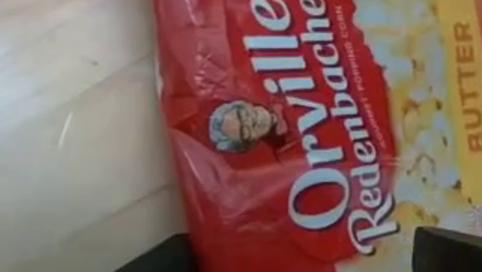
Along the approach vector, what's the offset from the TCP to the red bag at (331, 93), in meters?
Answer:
0.014 meters
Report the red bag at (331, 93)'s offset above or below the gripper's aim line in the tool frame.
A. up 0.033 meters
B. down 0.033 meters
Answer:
A
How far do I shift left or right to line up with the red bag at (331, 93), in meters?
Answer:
Right 0.006 meters
